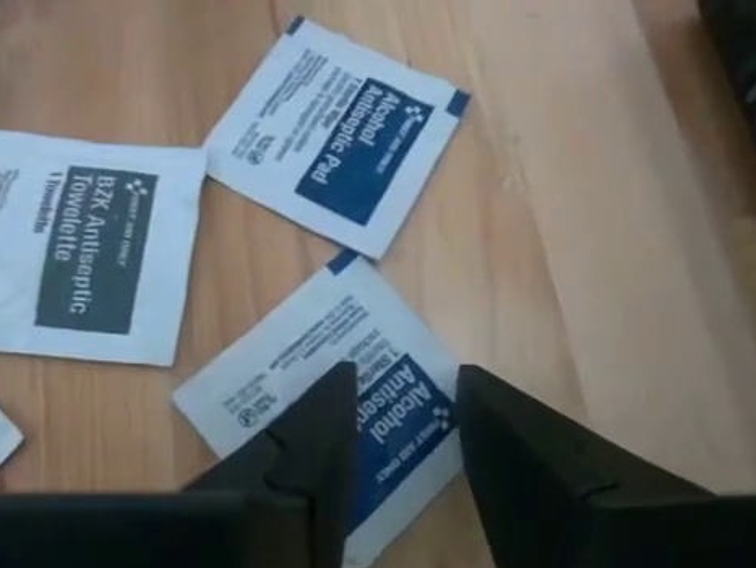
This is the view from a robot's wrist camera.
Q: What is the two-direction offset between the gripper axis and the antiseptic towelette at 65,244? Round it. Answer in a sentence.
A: I'd say 8 centimetres to the left and 3 centimetres up.
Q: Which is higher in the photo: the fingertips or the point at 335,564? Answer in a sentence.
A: In the photo, the fingertips appear higher than the point at 335,564.
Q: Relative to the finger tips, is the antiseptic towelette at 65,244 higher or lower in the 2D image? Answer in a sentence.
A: In the 2D image, the antiseptic towelette at 65,244 appears higher than the finger tips.
